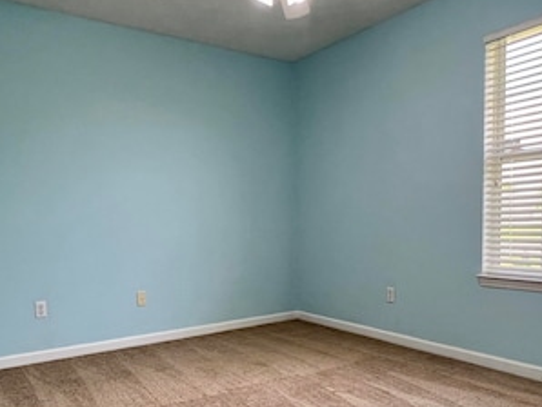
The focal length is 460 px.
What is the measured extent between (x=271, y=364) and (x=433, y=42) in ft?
8.27

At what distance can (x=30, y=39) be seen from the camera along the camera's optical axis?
323 cm

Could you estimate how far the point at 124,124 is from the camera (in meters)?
3.59

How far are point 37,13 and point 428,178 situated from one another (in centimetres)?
297

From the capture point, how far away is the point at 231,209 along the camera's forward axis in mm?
4163

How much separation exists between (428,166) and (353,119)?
86 centimetres

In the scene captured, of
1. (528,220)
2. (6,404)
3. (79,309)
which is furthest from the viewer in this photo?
(79,309)

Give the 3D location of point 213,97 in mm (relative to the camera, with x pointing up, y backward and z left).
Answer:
(887, -4082, 506)

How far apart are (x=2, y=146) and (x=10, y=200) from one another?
37 cm

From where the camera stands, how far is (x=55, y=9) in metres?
3.31

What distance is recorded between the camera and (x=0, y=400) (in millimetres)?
2436

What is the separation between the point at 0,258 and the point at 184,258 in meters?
1.37

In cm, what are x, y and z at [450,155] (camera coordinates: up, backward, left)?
(30, -324, -123)

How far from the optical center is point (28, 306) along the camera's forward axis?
311 cm

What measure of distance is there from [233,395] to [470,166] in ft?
6.98

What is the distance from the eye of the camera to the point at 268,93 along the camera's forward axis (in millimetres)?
4445

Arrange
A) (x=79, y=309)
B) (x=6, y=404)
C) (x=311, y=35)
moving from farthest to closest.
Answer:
(x=311, y=35) > (x=79, y=309) > (x=6, y=404)

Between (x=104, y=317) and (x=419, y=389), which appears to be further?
(x=104, y=317)

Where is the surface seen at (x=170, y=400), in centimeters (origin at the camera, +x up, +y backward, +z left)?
(-112, -244, 57)

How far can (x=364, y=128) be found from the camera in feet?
12.7

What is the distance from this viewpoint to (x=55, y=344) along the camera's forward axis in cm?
320
